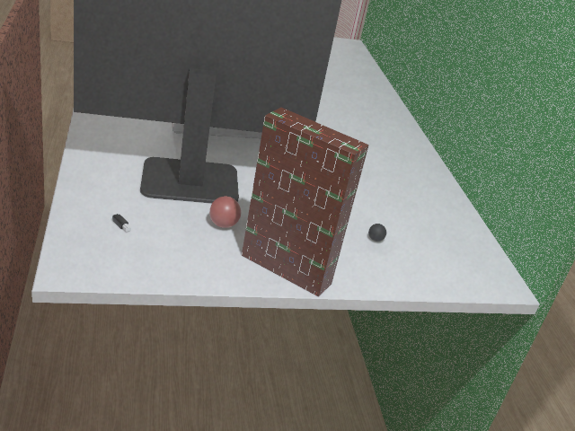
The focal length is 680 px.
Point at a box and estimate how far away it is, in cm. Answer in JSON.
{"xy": [302, 198], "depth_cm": 123.8}
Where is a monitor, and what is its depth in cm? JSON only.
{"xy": [200, 74], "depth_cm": 140.2}
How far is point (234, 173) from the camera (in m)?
1.625
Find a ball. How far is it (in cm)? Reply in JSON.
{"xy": [377, 232], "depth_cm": 148.1}
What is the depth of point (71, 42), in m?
4.379
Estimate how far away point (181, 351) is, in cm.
231.6
